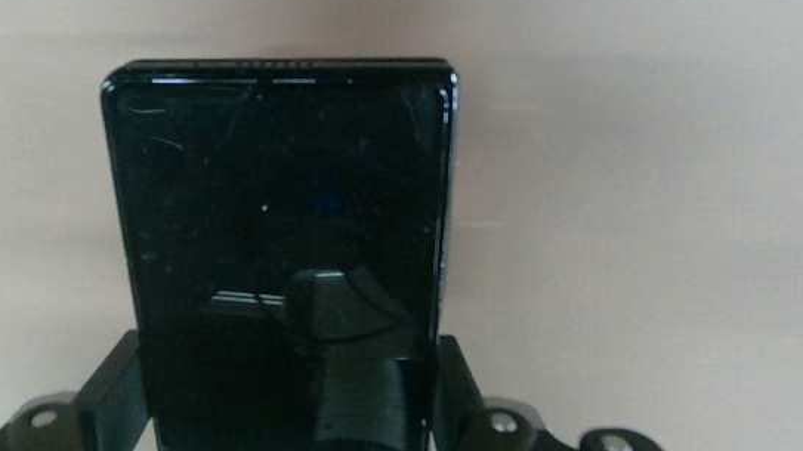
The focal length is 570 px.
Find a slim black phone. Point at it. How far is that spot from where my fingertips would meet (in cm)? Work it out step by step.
Where the fingertips would meet: pixel (295, 355), depth ≈ 16.4 cm
Slim black phone: pixel (281, 185), depth ≈ 12.4 cm
Forward = object depth − fingertip depth = 12.4 − 16.4 = -4.0 cm
Right of the fingertips ≈ 0.0 cm
Down from the fingertips ≈ -5.1 cm
Total distance = √(forward² + right² + down²) = √((-4.0)² + 0.0² + (-5.1)²) = 6.5 cm
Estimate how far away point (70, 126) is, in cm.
19.8
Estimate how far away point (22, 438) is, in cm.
10.5
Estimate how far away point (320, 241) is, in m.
0.128
